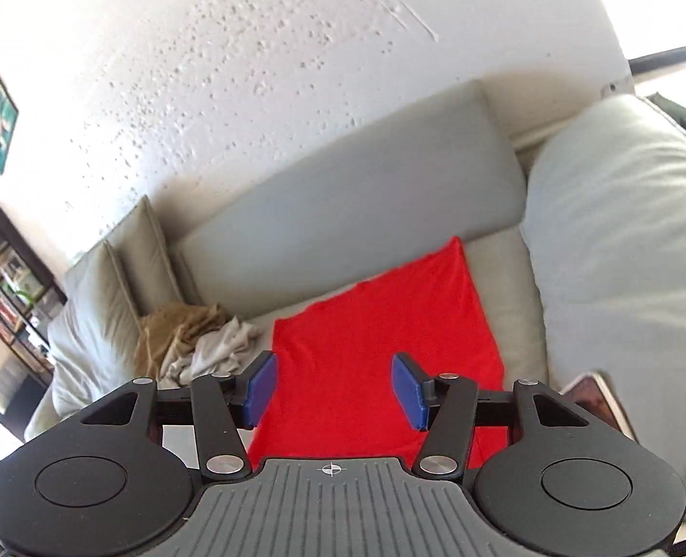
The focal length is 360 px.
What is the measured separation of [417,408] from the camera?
0.314 feet

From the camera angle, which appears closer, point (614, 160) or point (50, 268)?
point (614, 160)

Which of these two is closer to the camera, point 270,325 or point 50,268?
point 270,325

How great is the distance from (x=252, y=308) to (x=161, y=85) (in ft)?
2.060

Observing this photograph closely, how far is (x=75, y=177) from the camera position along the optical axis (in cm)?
99.8

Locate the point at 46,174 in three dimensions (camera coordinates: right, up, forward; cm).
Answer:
(-115.7, 41.4, 102.2)

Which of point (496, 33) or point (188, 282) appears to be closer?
point (496, 33)

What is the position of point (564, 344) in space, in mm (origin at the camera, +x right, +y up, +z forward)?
(237, -69, 330)

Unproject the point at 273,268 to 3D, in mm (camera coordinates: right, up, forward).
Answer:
(-157, 23, 816)

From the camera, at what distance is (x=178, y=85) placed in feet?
2.399

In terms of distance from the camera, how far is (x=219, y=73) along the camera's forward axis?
0.698 metres

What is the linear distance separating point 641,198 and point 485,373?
28.0 cm

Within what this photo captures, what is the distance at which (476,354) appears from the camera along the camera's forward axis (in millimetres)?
411

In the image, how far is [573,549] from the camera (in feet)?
0.108

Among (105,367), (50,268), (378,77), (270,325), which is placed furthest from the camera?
(50,268)

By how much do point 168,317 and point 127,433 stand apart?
92.7 centimetres

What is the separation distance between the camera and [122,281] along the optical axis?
89.6 cm

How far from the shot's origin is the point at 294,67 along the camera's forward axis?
663mm

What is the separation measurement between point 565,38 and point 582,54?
0.048 m

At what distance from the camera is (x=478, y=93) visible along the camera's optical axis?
534 millimetres

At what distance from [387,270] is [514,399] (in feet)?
2.021

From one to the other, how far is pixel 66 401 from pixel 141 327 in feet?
2.275

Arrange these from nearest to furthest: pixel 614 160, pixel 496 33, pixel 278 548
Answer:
pixel 278 548
pixel 614 160
pixel 496 33
